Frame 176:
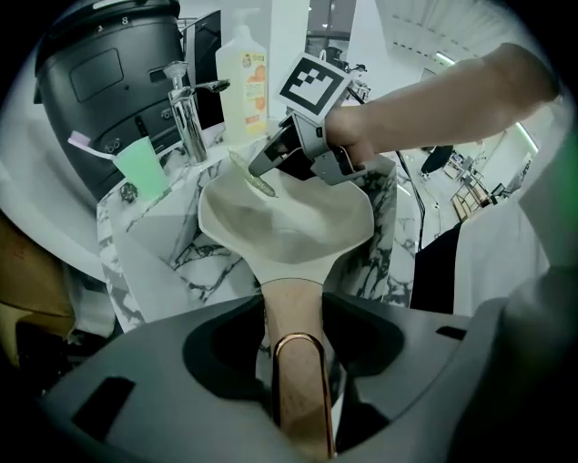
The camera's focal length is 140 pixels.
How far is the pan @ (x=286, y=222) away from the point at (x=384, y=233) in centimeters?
21.2 centimeters
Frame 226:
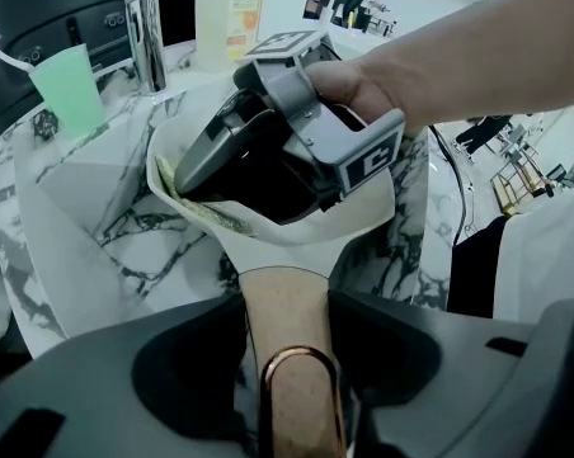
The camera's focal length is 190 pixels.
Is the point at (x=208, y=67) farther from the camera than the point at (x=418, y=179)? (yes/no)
Yes
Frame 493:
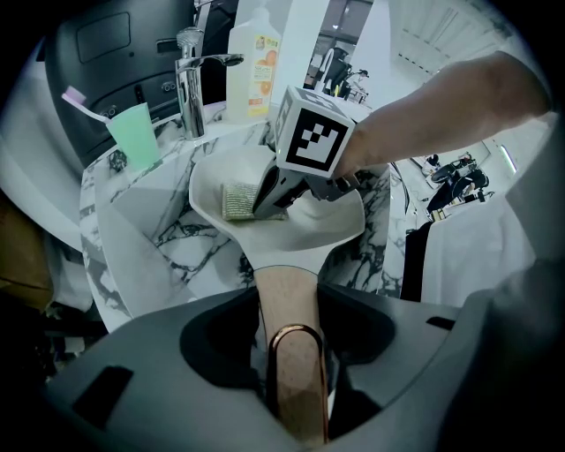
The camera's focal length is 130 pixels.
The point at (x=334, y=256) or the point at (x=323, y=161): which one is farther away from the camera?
The point at (x=334, y=256)
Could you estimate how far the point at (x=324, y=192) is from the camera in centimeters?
16.7 centimeters
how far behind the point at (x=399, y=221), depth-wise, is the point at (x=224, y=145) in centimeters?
11.6 centimeters
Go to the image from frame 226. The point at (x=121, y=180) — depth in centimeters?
21.4 centimeters
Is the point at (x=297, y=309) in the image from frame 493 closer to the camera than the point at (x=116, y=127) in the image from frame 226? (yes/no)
Yes
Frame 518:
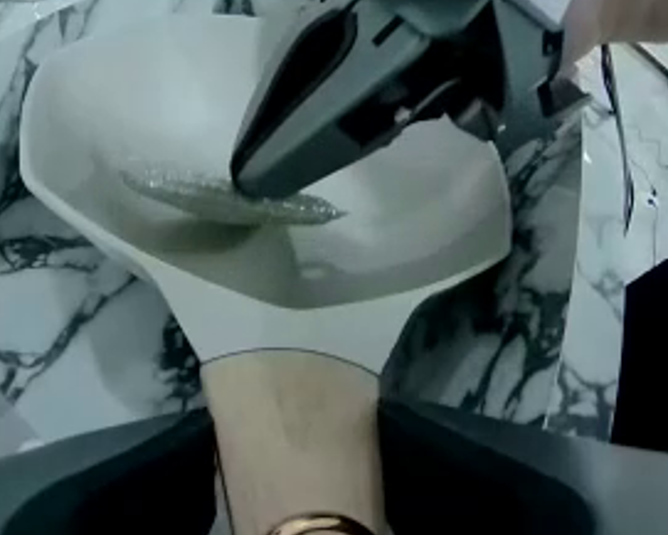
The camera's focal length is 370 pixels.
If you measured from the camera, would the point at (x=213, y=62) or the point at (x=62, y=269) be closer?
The point at (x=62, y=269)
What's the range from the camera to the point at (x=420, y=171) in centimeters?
29.7 centimeters
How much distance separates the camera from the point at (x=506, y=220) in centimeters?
20.6 centimeters
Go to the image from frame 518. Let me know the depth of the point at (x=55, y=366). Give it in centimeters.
20.2 centimeters
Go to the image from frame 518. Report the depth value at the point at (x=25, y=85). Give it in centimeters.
18.6 centimeters
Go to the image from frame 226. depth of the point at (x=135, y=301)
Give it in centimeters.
20.3 centimeters
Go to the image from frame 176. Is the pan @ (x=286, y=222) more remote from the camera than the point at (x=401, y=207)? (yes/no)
Yes
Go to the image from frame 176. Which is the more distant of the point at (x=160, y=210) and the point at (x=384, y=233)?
The point at (x=160, y=210)
